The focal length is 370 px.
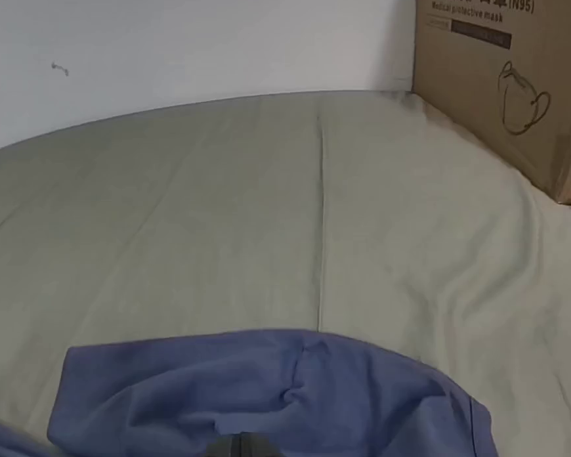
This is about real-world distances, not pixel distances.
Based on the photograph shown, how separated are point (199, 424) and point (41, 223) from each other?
413 mm

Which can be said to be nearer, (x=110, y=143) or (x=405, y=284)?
(x=405, y=284)

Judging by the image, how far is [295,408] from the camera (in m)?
0.23

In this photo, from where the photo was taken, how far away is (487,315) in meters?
0.31

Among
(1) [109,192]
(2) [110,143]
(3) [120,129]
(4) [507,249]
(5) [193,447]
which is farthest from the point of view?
(3) [120,129]

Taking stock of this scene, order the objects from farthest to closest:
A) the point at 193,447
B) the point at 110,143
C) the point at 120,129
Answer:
the point at 120,129 > the point at 110,143 > the point at 193,447

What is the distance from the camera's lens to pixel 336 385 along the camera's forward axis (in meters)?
0.25

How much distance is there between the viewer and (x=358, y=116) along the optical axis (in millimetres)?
761

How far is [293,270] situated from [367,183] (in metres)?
0.21

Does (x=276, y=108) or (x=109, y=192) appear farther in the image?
(x=276, y=108)

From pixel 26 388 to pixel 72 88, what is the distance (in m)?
0.85

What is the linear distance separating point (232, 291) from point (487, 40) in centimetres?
68.5

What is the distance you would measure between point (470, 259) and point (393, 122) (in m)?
0.44

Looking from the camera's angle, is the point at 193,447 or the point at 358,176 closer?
the point at 193,447

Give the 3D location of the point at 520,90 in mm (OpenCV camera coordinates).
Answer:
(416, -254, 558)

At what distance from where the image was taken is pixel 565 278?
348mm

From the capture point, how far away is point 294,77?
0.94m

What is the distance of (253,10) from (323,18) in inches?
6.90

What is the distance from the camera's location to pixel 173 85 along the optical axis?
0.90m

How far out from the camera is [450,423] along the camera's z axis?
0.22 m

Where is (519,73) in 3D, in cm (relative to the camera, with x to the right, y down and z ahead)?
(41.3, -28.3, 55.0)

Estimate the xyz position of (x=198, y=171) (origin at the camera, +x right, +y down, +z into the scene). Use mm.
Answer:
(-131, -90, 558)

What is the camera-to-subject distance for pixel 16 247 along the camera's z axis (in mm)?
420
